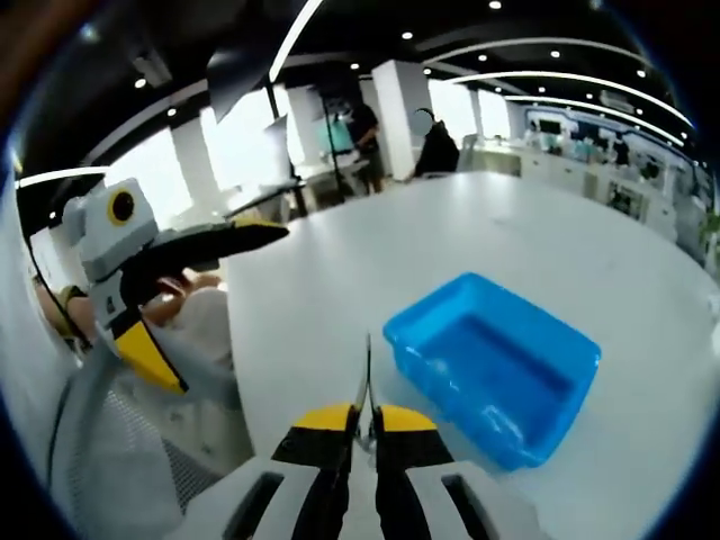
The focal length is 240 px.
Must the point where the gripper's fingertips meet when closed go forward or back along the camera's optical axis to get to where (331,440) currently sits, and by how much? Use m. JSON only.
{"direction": "back", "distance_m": 0.058}

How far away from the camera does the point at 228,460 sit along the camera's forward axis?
0.514ft

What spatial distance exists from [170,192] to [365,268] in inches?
154.40

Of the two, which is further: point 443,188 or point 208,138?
point 208,138

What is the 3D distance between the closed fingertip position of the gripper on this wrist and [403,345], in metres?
0.067

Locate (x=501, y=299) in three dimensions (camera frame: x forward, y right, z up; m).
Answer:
(0.210, 0.138, -0.011)

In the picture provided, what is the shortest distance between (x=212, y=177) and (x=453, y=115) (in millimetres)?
4289

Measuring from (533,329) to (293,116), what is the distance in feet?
13.941

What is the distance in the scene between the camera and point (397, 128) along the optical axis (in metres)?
3.003

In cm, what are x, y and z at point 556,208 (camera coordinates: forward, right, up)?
(49.1, 55.8, 23.1)

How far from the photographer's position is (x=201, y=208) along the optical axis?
2.971 m

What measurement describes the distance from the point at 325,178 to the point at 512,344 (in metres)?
2.043

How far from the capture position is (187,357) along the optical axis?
202 mm

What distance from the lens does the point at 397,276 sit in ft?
1.173

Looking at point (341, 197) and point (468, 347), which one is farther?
point (341, 197)

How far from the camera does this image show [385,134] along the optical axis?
324.4cm

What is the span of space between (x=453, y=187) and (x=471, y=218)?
0.324m

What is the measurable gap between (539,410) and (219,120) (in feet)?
4.108

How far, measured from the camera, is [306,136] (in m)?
3.276

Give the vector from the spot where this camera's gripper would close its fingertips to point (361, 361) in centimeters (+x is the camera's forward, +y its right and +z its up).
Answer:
(11.6, -0.5, -1.4)

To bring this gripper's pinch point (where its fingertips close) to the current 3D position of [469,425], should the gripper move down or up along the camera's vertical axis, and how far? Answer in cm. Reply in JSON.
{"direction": "down", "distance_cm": 4.1}

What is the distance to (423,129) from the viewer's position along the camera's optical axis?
1.549 meters

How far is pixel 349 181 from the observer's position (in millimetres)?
2175

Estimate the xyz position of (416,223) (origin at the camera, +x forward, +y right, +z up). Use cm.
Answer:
(51.6, 12.2, 14.8)

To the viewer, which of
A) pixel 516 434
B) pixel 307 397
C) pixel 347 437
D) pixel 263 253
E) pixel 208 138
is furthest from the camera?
pixel 208 138

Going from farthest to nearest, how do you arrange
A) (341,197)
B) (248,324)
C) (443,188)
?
1. (341,197)
2. (443,188)
3. (248,324)

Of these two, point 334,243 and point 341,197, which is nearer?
point 334,243
